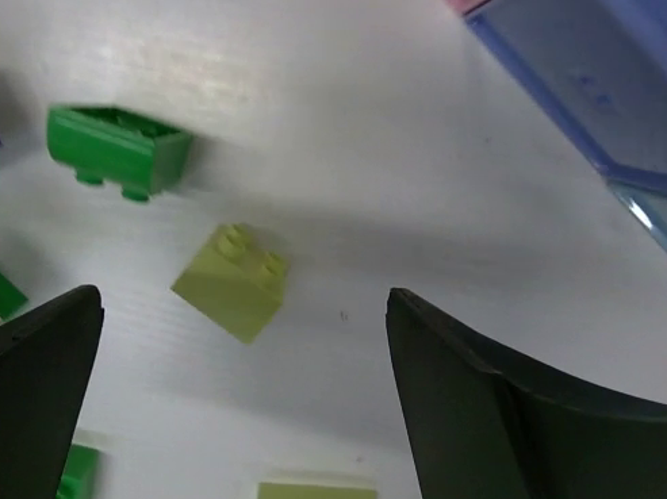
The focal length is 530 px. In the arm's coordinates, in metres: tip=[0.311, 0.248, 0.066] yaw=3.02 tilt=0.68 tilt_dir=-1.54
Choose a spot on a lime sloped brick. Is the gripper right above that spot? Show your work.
Lime sloped brick: at (230, 280)
Where the gripper would land: (251, 279)
Offset right in the image ~ -0.007 m
Offset up in the image ~ 0.000 m
Image right, in the arm's axes = (cos(yaw), sin(yaw)) = (cos(3.02), sin(3.02)) = (-0.993, 0.121)
Image up, in the arm's axes = (-sin(yaw), cos(yaw)) = (-0.121, -0.993)
Move = offset right * image right + offset up * image up = -0.007 * (-0.993, 0.121) + 0.000 * (-0.121, -0.993) = (0.007, -0.001) m
Goal = tip + move = (0.311, 0.248) + (0.007, -0.001) = (0.318, 0.247) m
Length of the move = sqrt(0.007**2 + (-0.001)**2) = 0.007 m
Lined up (within 0.02 m)? 0.007 < 0.02, so yes
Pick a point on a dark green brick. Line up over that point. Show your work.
Dark green brick: at (119, 150)
Where the gripper would land: (251, 279)
Offset right in the image ~ -0.034 m
Offset up in the image ~ 0.041 m
Image right, in the arm's axes = (cos(yaw), sin(yaw)) = (cos(3.02), sin(3.02)) = (-0.993, 0.121)
Image up, in the arm's axes = (-sin(yaw), cos(yaw)) = (-0.121, -0.993)
Move = offset right * image right + offset up * image up = -0.034 * (-0.993, 0.121) + 0.041 * (-0.121, -0.993) = (0.029, -0.045) m
Goal = tip + move = (0.311, 0.248) + (0.029, -0.045) = (0.340, 0.203) m
Length of the move = sqrt(0.029**2 + (-0.045)**2) = 0.054 m
Already lined up (within 0.02 m)? 0.054 >= 0.02, so no
